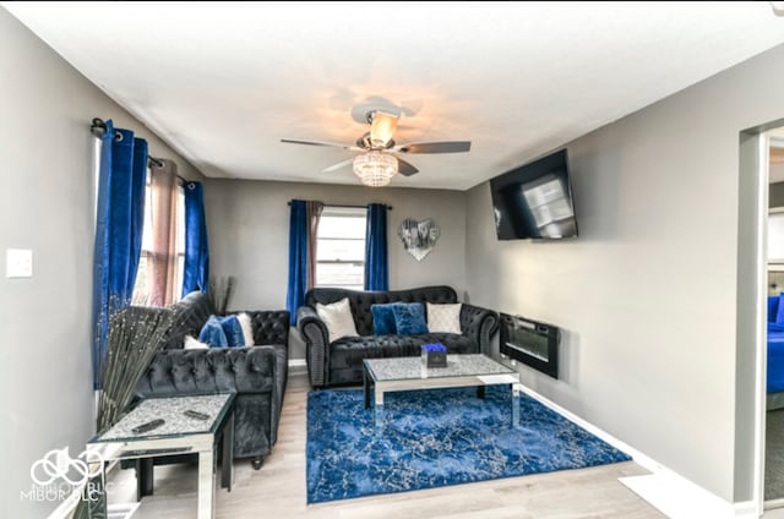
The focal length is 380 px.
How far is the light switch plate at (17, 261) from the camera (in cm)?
166.4
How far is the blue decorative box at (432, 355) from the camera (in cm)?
308.4
